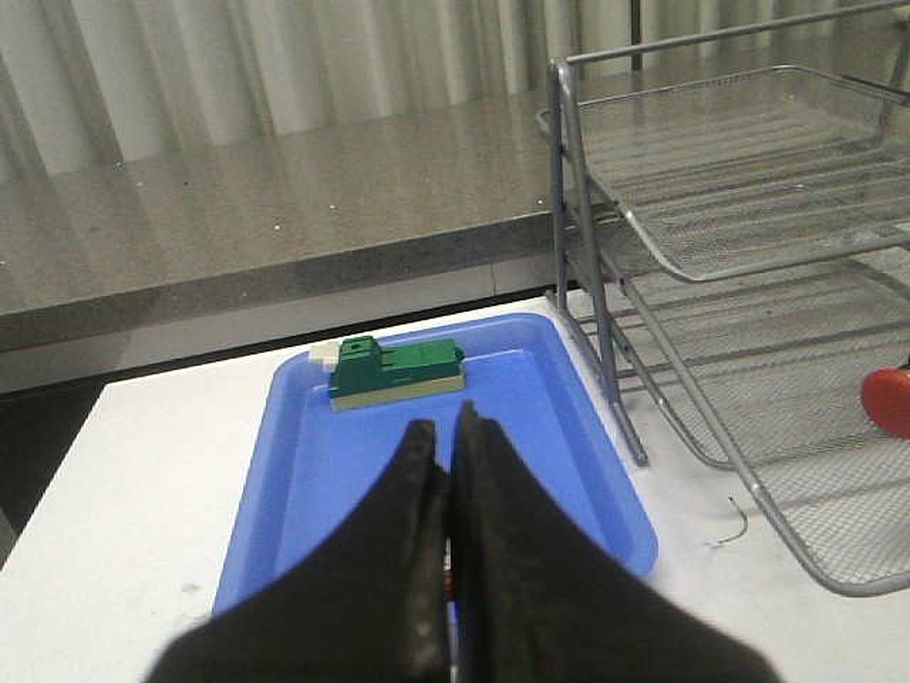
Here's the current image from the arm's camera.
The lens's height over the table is 34.8 cm.
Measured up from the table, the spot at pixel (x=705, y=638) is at 29.0 cm.
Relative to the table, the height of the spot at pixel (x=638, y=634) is 29.1 cm.
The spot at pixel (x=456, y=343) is 1.8 cm above the table.
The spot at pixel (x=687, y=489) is 0.0 cm above the table.
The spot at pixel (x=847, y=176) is 15.2 cm above the table.
